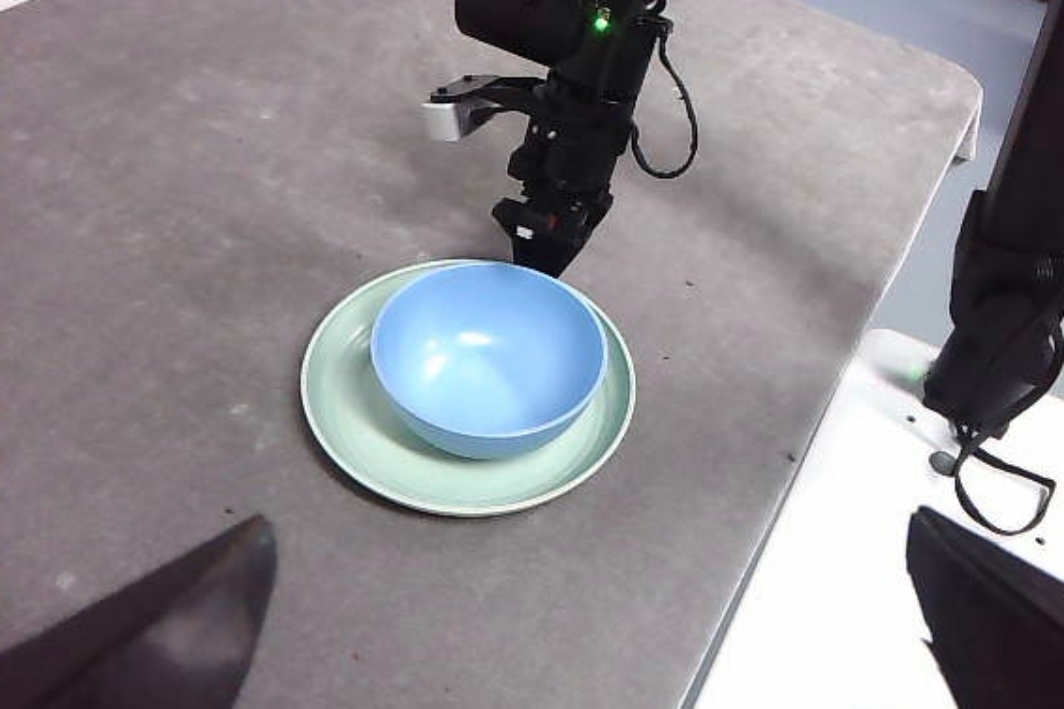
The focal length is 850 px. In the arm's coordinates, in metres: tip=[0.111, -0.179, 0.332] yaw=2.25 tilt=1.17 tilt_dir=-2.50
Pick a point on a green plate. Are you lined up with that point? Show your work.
Green plate: pixel (350, 424)
Where the gripper would land, going straight down: below the picture
Offset right in the picture ≈ -0.118 m
Offset up in the picture ≈ 0.256 m
Picture right, in the arm's axes = (cos(yaw), sin(yaw)) = (cos(2.25), sin(2.25)) = (-0.628, 0.778)
Picture up, in the arm's axes = (-sin(yaw), cos(yaw)) = (-0.778, -0.628)
Move = offset right · picture right + offset up · picture up = -0.118 · (-0.628, 0.778) + 0.256 · (-0.778, -0.628) = (-0.125, -0.253) m
New position = tip + move = (0.111, -0.179) + (-0.125, -0.253) = (-0.014, -0.432) m
Length of the move = √((-0.125)² + (-0.253)²) = 0.282 m
Lined up (within 0.02 m)? 0.282 ≥ 0.02, so no
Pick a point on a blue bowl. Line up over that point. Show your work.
Blue bowl: pixel (489, 358)
Where the gripper would land, going straight down: below the picture
Offset right in the picture ≈ -0.043 m
Offset up in the picture ≈ 0.323 m
Picture right, in the arm's axes = (cos(yaw), sin(yaw)) = (cos(2.25), sin(2.25)) = (-0.628, 0.778)
Picture up, in the arm's axes = (-sin(yaw), cos(yaw)) = (-0.778, -0.628)
Move = offset right · picture right + offset up · picture up = -0.043 · (-0.628, 0.778) + 0.323 · (-0.778, -0.628) = (-0.224, -0.236) m
New position = tip + move = (0.111, -0.179) + (-0.224, -0.236) = (-0.113, -0.415) m
Length of the move = √((-0.224)² + (-0.236)²) = 0.325 m
Already lined up (within 0.02 m)? 0.325 ≥ 0.02, so no
